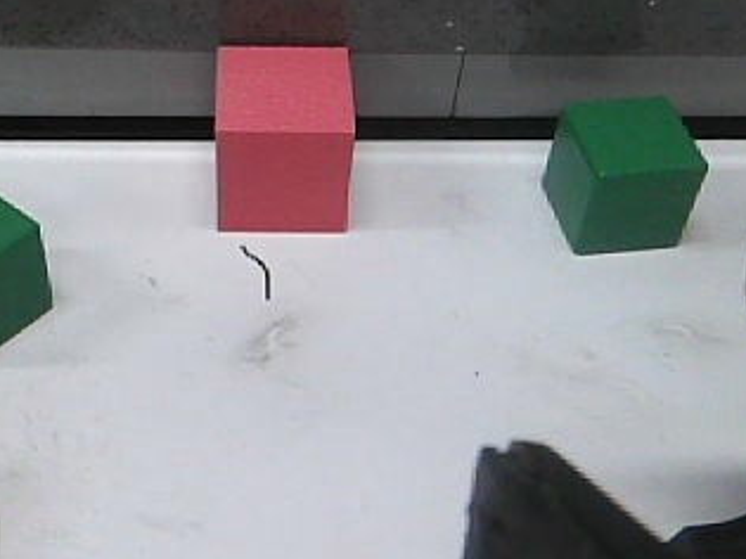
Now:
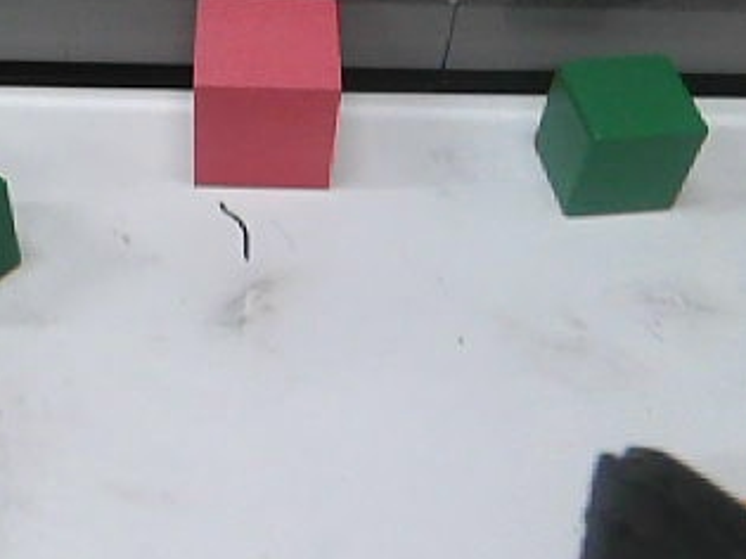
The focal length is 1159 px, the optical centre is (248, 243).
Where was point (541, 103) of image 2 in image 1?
[547, 147]
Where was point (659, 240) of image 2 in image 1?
[666, 275]
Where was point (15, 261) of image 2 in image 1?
[48, 304]
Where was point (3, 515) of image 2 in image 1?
[41, 544]
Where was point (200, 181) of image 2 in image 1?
[222, 225]
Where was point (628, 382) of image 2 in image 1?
[639, 410]
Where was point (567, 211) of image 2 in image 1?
[576, 249]
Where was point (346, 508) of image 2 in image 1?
[370, 533]
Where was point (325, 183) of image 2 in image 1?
[342, 226]
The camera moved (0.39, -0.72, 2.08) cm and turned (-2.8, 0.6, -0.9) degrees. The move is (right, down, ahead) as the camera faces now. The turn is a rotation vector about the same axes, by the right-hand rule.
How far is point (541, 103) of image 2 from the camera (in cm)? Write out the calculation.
In image 1: (547, 147)
Lens distortion: small
Without the rotation = (547, 147) rotated by (2.8, -0.6, 0.9) degrees = (538, 95)
Parallax in y = 95 - 103 = -8 px, too small to triangulate
Depth ≈ 54.6 cm
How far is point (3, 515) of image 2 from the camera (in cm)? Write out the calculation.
In image 1: (41, 544)
Lens distortion: small
Without the rotation = (41, 544) rotated by (2.8, -0.6, 0.9) degrees = (27, 481)
Parallax in y = 481 - 515 = -34 px
Pixels from centre = 481 - 243 = 238 px
Depth = (focal length · move down - pixels from centre · move ahead) / parallax = (1159 · (-0.72) - 238 · 2.08) / (-34) = (-834.48 - 495.04) / (-34) = -1329.52 / (-34) = 39.1 cm
